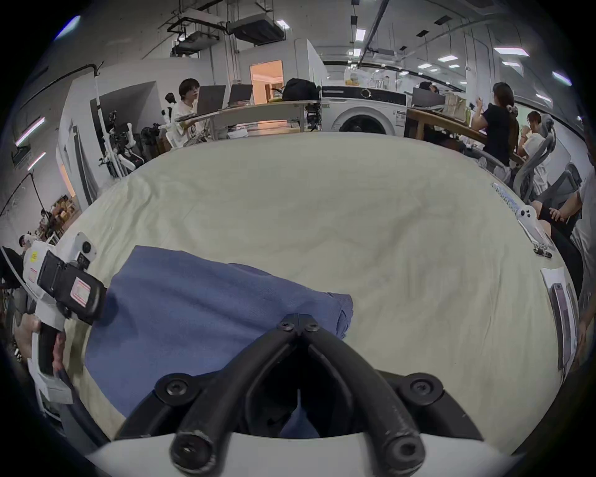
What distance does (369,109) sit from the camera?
0.888 metres

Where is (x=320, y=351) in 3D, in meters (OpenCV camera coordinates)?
(0.010, 0.052, 0.070)

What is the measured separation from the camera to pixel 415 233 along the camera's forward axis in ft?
0.617

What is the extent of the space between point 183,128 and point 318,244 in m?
1.818

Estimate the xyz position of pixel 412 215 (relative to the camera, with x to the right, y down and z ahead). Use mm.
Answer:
(162, -32, 215)

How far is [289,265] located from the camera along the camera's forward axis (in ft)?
0.554

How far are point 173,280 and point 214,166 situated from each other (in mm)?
401

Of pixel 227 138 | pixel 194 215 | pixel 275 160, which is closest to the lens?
pixel 194 215

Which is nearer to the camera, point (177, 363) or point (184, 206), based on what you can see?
point (177, 363)

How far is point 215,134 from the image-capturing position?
1255mm

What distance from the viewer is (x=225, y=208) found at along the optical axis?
255mm

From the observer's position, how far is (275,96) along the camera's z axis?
1.093 meters

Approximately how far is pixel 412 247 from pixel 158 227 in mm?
371

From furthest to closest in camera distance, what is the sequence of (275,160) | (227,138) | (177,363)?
(227,138), (275,160), (177,363)

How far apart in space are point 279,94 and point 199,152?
35.58 inches

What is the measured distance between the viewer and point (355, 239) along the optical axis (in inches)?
7.41

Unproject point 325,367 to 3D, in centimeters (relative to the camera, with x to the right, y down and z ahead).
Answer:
(1.2, 5.6, 6.3)

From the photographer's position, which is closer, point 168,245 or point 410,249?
point 410,249

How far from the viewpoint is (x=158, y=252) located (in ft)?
0.507

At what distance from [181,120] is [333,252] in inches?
56.27

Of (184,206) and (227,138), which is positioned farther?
(227,138)

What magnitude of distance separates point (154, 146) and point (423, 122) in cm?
509.7

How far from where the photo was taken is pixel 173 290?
12.8 centimetres
